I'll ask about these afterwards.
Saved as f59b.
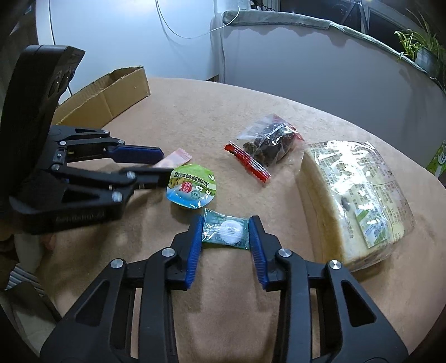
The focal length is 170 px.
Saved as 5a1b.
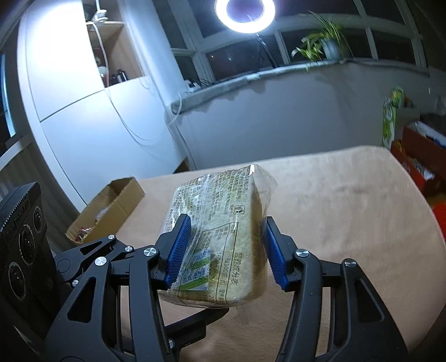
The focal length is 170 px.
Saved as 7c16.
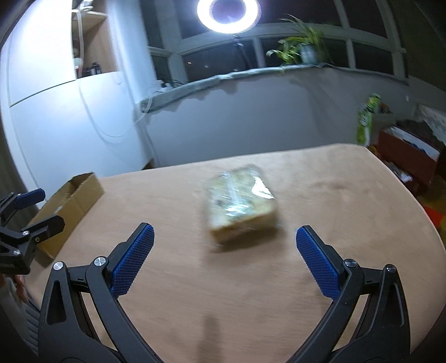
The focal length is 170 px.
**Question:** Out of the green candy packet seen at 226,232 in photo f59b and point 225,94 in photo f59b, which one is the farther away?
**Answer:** point 225,94 in photo f59b

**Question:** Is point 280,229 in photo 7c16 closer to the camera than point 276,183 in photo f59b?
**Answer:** no

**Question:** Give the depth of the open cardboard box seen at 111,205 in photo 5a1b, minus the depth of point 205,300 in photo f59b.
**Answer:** 0.27 m

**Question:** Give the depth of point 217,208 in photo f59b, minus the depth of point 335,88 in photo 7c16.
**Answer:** -0.45 m

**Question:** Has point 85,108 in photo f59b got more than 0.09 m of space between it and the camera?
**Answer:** yes

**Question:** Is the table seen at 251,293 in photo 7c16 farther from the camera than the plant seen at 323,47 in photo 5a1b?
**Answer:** no

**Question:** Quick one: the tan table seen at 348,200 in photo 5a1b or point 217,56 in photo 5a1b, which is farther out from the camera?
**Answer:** point 217,56 in photo 5a1b

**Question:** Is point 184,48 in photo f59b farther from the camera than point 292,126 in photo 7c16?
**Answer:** no

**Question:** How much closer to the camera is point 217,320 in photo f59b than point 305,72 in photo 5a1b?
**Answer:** 0.49 m

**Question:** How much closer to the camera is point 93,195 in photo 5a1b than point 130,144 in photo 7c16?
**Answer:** 0.28 m

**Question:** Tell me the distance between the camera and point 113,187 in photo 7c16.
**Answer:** 0.40 m

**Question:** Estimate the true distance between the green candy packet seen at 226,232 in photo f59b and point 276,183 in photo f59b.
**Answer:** 0.06 m

